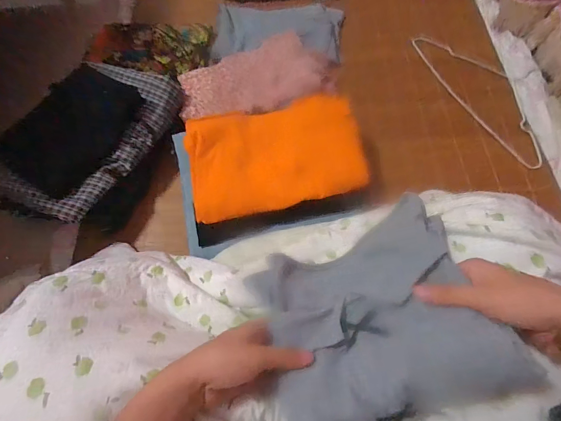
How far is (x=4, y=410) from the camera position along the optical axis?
28.4 cm

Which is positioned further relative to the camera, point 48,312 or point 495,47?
point 495,47

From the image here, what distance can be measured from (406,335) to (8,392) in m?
0.365

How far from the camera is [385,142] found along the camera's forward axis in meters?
0.663

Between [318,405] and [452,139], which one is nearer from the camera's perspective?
[318,405]

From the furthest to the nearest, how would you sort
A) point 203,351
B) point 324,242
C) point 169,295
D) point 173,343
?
point 324,242 > point 169,295 > point 173,343 > point 203,351

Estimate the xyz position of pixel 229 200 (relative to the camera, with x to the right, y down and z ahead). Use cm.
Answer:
(-8.3, -1.7, 54.0)

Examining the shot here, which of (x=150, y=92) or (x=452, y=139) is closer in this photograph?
(x=150, y=92)

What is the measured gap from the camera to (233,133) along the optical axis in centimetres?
54.1

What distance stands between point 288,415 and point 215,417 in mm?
72

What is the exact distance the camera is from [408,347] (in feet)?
1.046

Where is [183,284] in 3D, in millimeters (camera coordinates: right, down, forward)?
(-130, 99, 440)

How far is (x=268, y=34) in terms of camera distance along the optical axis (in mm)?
740

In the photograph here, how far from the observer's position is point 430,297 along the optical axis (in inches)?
12.67

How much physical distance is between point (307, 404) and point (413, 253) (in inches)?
7.40

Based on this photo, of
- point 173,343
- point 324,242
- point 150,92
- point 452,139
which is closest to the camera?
point 173,343

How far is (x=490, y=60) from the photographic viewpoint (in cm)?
73.7

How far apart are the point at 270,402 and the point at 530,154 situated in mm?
674

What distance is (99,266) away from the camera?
418mm

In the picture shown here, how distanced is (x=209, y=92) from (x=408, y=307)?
20.11 inches

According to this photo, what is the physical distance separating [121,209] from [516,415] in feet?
1.970

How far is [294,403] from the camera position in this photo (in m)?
0.330

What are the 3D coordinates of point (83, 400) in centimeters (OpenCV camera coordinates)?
(-17.7, 17.0, 29.7)
